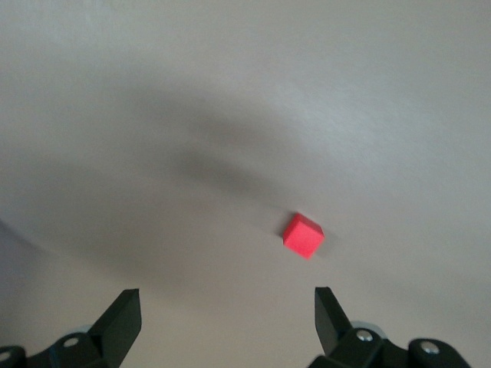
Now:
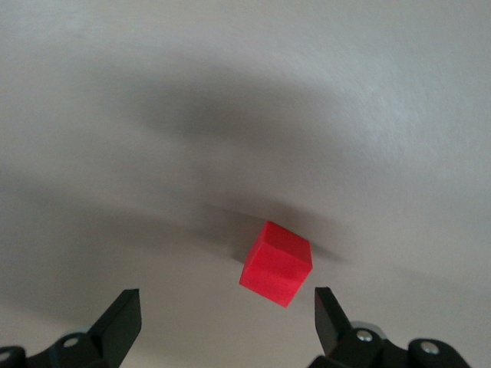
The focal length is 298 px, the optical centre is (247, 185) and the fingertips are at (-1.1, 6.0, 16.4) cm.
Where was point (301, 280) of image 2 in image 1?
[318, 243]
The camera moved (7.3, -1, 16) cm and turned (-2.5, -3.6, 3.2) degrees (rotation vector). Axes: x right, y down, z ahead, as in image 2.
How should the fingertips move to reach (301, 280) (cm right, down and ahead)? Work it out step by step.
Match in image 1: (318, 243)
Lens distortion: small
Corrected for the turn = (318, 243) rotated by (2.5, 3.6, -3.2) degrees = (340, 226)
Parallax in y = 226 - 280 = -54 px
Pixels from centre = 226 - 185 = 41 px
Depth = (focal length * move down - pixels from centre * move ahead) / parallax = (298 * (-1) - 41 * 16) / (-54) = (-298 - 656) / (-54) = -954 / (-54) = 17.7 cm
Right of the camera = (x - centre x) * depth / focal length = (301 - 247) * 17.7 / 298 = 3.2 cm
Down from the camera = (y - centre y) * depth / focal length = (280 - 185) * 17.7 / 298 = 5.6 cm
Offset = (right, down, depth) - fingertips = (3.2, 5.6, 17.7) - (-1.1, 6.0, 16.4) = (4.3, -0.4, 1.3) cm
Between the fingers? maybe
